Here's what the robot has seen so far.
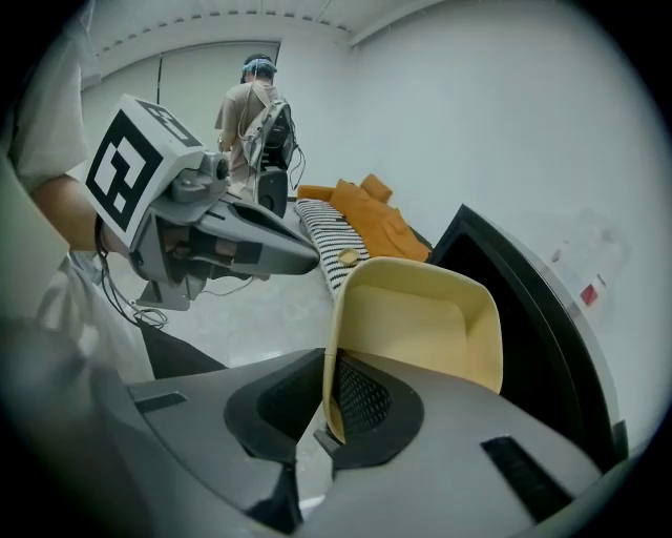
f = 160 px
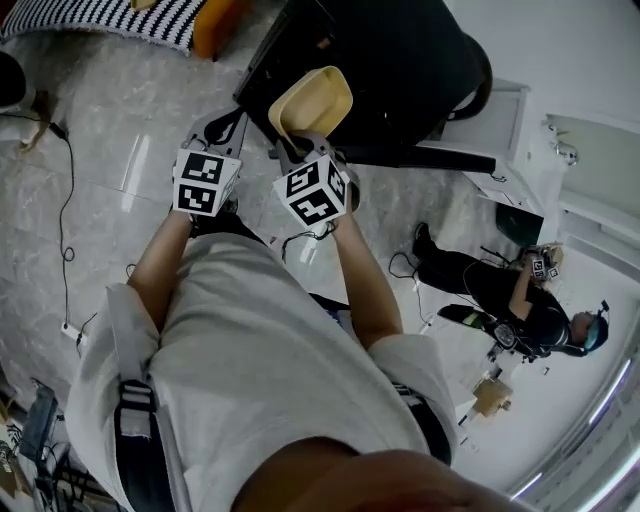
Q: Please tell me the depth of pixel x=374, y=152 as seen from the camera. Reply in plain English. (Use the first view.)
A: From where the picture was taken, pixel x=374, y=152 is about 1.44m away.
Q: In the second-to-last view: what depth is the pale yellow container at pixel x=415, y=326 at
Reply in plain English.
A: From where the picture was taken, the pale yellow container at pixel x=415, y=326 is about 0.14m away.
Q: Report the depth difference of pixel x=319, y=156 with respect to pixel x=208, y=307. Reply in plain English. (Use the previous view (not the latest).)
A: With pixel x=208, y=307 set to zero depth, pixel x=319, y=156 sits at 1.08m.
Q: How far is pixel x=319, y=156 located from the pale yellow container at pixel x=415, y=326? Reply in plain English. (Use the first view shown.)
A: A straight line from pixel x=319, y=156 to the pale yellow container at pixel x=415, y=326 would be 2.66m long.
